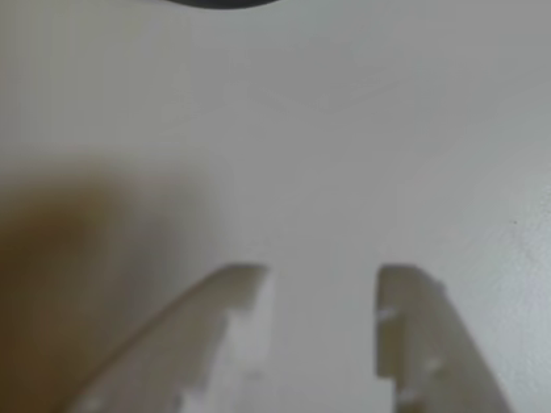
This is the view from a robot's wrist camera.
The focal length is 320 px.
How much distance separates the camera from the surface at [91, 346]? Give it in centimeters. Roughly is fine. Reply in plain English. It's about 16cm away.
How much distance separates the camera from the surface at [211, 175]? Give it in centimeters. Roughly is fine. Reply in plain English. It's about 16cm away.
How much distance separates the camera from the surface at [282, 370]? Give it in centimeters. Roughly is fine. Reply in plain English. It's about 14cm away.
How much distance separates the camera from the surface at [187, 12]? Give it in centimeters. Roughly is fine. Reply in plain English. It's about 17cm away.
How much distance separates the camera from the surface at [254, 9]? Give it in centimeters. Roughly is fine. Reply in plain English. It's about 16cm away.
How much distance separates the camera from the surface at [429, 121]? Give it in centimeters. Roughly is fine. Reply in plain English. It's about 14cm away.
Can you measure the surface at [187, 12] to the surface at [282, 370]? Give it in centimeters. Roughly is fine. Reply in plain English. My estimate is 17cm.
Let me know the depth of the surface at [216, 13]. Give it in centimeters. Roughly is fine. Reply in plain English. The depth is 16cm.
